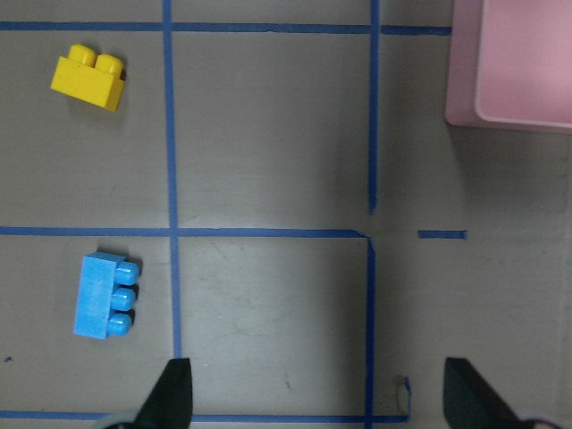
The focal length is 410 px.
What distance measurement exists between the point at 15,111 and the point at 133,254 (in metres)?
0.22

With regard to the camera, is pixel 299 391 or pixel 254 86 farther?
pixel 299 391

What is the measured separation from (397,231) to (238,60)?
0.28m

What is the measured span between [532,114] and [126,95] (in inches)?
18.85

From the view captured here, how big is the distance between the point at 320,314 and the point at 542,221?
0.959 feet

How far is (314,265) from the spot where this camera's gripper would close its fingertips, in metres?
0.35

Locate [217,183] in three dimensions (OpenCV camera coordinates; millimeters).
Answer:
(-85, -39, 497)

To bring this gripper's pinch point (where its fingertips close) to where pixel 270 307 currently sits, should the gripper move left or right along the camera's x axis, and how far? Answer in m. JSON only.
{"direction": "left", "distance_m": 0.035}

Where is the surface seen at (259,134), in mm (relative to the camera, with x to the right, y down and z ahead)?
(-34, -97, 491)

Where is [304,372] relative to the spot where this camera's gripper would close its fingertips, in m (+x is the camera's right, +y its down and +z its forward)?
(0.008, 0.138, 0.360)

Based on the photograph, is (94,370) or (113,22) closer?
(113,22)

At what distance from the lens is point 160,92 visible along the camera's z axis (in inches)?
19.13

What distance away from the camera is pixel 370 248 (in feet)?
1.66

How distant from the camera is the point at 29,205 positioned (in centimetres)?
49.9

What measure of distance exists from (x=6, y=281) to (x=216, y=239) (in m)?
0.26

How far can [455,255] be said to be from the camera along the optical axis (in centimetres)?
50.6

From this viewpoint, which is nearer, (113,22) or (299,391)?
(113,22)

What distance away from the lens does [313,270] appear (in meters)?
0.51

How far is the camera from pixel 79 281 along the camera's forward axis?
473 mm

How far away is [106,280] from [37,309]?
0.12 m

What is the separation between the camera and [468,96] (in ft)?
1.37

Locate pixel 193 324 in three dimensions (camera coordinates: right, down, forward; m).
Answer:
(-0.117, 0.135, 0.514)

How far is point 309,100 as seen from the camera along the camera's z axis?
19.19 inches

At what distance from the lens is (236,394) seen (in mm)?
523

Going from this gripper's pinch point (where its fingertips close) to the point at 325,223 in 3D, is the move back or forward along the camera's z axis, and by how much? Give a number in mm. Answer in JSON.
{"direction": "forward", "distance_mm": 342}
